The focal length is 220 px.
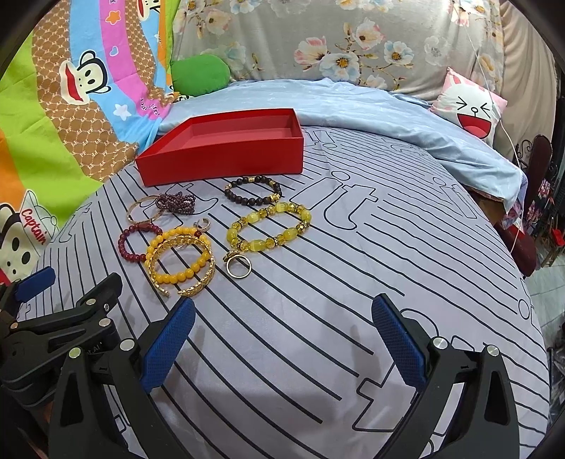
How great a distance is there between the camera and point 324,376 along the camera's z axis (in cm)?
11.2

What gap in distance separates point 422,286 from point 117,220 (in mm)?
350

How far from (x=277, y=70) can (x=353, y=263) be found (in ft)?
4.019

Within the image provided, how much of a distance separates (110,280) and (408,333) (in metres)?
0.180

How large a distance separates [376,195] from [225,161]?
19.5 centimetres

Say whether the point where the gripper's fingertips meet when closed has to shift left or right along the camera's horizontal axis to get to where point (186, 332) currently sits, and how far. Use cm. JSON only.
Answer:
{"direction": "left", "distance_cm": 5.2}

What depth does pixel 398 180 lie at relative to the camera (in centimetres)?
27.6

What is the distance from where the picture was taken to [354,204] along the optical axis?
0.234 metres

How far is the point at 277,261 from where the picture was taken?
0.180 m

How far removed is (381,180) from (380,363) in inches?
9.48

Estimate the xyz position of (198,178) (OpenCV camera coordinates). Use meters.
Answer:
(-0.118, -0.082, 0.279)

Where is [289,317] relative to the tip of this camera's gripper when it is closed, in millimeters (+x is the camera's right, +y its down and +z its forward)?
(3, 18, 14)

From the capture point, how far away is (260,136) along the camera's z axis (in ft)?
1.344

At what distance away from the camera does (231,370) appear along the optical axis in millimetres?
115

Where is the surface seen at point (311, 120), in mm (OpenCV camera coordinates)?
(63, -263, 441)

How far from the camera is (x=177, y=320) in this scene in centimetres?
9.0

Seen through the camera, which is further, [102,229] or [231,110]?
[231,110]

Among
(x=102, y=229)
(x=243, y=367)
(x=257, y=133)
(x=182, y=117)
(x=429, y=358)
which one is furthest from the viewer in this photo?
(x=182, y=117)

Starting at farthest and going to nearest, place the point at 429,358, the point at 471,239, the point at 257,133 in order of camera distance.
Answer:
1. the point at 257,133
2. the point at 471,239
3. the point at 429,358

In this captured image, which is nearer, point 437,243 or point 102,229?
point 437,243

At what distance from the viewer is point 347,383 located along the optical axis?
107mm

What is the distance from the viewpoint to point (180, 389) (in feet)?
0.334

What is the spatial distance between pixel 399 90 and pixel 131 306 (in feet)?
4.584

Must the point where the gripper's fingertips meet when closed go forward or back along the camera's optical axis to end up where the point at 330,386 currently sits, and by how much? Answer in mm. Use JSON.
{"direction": "back", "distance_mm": 23}

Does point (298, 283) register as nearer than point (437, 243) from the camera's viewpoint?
Yes

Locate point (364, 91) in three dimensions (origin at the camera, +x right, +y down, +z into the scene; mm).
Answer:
(392, -711, 839)

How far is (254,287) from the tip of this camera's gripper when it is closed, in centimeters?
4.0
